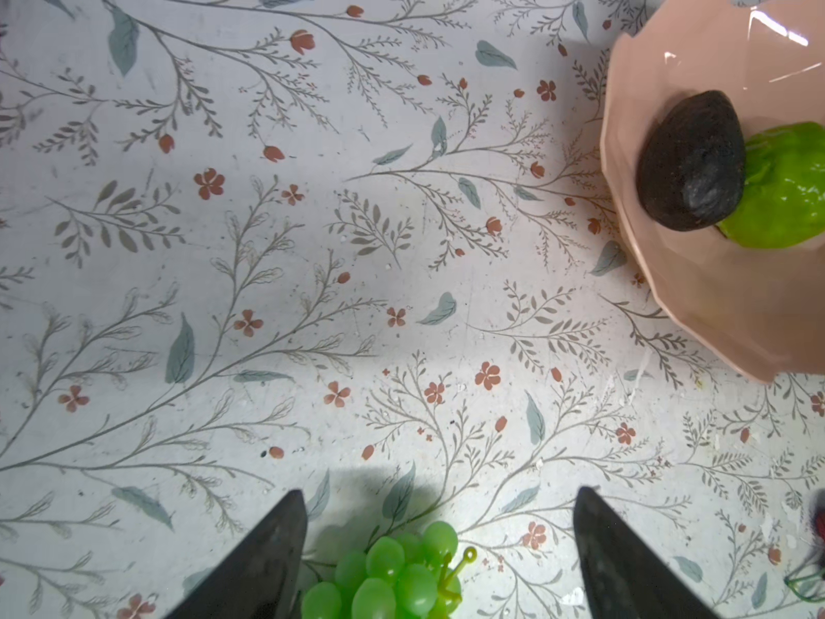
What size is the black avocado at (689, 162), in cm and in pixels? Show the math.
Physical size ≈ 8.0 cm
Edge pixels: (675, 105), (705, 226)
Apparent size = √((705 - 675)² + (226 - 105)²) = 125 px
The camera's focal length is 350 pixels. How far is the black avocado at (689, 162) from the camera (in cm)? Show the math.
Distance from the camera = focal length × physical size / apparent size = 350 × 8.0 / 125 = 22.4 cm
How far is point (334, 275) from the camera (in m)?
0.210
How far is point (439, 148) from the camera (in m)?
0.234
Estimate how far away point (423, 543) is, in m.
0.179
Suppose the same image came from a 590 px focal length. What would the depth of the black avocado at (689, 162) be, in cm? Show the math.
Distance from the camera = focal length × physical size / apparent size = 590 × 8.0 / 125 = 37.8 cm
